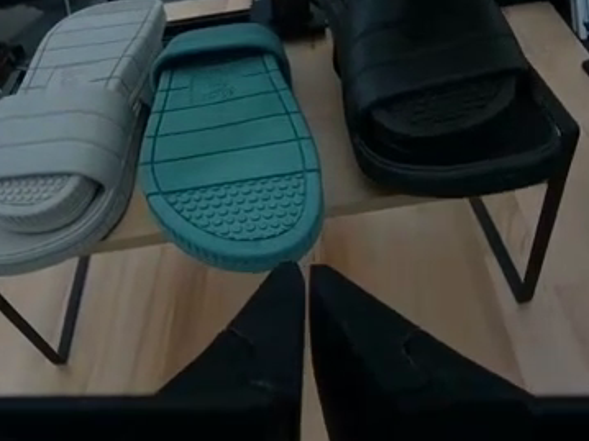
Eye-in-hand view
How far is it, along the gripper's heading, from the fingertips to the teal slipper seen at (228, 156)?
about 20.4 cm
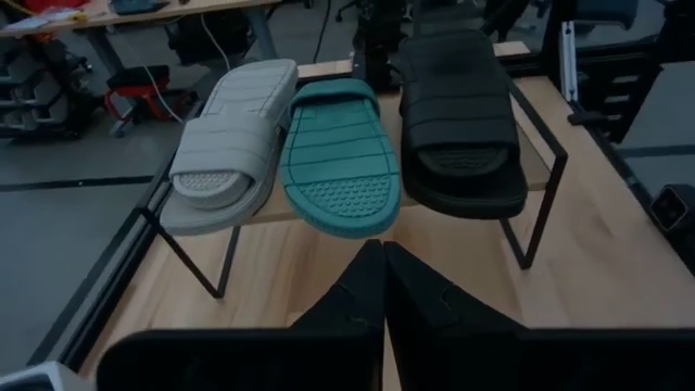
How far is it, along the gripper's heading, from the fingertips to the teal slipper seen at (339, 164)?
about 20.9 cm
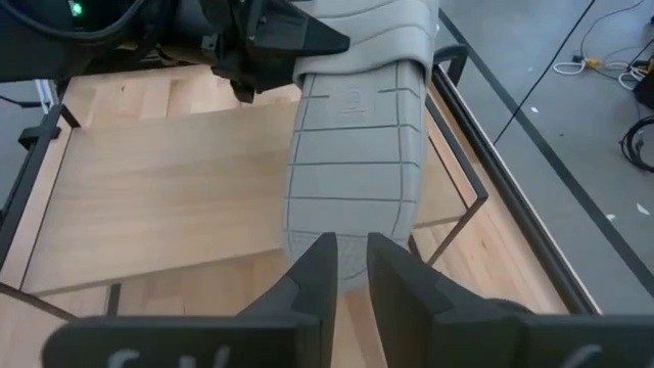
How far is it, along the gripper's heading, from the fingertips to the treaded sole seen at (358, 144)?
about 13.4 cm
